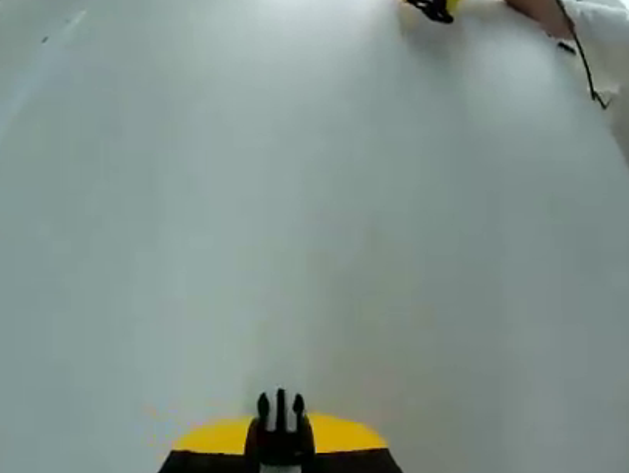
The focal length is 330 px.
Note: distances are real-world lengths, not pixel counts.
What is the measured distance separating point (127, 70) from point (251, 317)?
207mm

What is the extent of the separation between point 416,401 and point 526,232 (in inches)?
4.65

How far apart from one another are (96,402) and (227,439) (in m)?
0.082

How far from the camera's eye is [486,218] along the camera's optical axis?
6.59 inches

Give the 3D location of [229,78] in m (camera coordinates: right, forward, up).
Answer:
(-0.052, 0.192, 0.105)

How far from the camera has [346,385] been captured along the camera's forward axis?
128 millimetres

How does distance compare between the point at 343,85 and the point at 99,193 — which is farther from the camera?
the point at 343,85

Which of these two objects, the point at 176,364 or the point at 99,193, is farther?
the point at 99,193

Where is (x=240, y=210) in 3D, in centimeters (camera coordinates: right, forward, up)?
(-3.5, 15.5, 1.3)

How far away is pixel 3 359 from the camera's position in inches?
4.32

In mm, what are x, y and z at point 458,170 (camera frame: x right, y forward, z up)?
(85, 178, 40)

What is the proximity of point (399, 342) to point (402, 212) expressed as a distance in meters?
0.064

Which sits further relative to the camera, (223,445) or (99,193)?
(99,193)

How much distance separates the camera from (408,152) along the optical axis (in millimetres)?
179

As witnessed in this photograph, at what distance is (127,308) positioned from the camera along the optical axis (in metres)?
0.132

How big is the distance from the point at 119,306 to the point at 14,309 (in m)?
0.076

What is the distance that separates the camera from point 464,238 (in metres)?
0.161

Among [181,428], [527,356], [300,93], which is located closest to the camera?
[181,428]

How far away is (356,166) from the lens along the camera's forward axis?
0.171 meters

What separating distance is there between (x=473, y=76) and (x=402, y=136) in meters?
0.113

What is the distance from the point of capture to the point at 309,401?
0.124 metres

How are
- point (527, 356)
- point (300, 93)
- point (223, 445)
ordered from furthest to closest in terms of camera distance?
point (300, 93), point (527, 356), point (223, 445)

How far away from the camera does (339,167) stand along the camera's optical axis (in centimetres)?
16.9
